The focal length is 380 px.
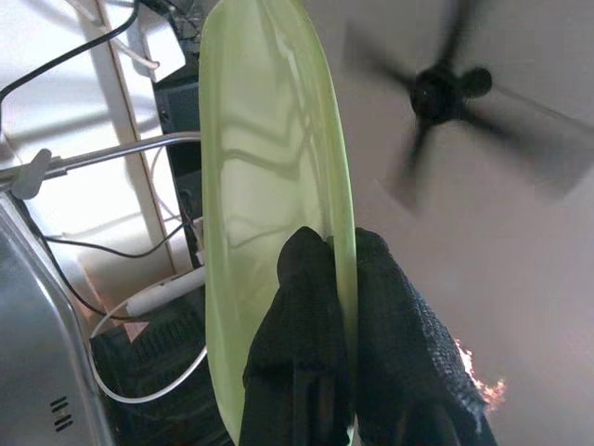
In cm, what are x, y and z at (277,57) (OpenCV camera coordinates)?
(-0.9, -6.3, 13.6)

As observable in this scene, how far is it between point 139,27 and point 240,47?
0.402 metres

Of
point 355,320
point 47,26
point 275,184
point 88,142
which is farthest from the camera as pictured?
point 88,142

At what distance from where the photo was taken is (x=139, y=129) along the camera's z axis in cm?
56.9

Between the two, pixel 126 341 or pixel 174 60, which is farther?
pixel 126 341

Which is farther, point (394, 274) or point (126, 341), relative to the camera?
point (126, 341)

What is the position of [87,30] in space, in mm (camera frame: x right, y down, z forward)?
(-273, -254, 469)

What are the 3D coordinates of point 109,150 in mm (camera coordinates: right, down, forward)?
(-262, -108, 508)

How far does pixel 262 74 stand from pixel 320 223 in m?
0.092

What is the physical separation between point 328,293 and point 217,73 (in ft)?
0.468

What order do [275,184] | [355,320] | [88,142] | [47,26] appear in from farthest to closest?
[88,142] → [47,26] → [275,184] → [355,320]

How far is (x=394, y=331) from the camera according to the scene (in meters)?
0.061

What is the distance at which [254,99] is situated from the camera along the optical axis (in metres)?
0.157

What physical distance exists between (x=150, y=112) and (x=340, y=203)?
568mm

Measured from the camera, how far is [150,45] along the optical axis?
0.477 meters

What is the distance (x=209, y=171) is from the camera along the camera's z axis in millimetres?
184

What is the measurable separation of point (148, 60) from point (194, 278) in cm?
37.7

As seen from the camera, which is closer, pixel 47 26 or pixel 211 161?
pixel 211 161

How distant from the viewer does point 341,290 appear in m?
0.069

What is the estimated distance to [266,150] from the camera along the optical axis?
0.516 ft

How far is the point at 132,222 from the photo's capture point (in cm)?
72.3

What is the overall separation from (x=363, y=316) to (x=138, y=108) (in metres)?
0.578

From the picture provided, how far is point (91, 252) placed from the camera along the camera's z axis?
27.65 inches
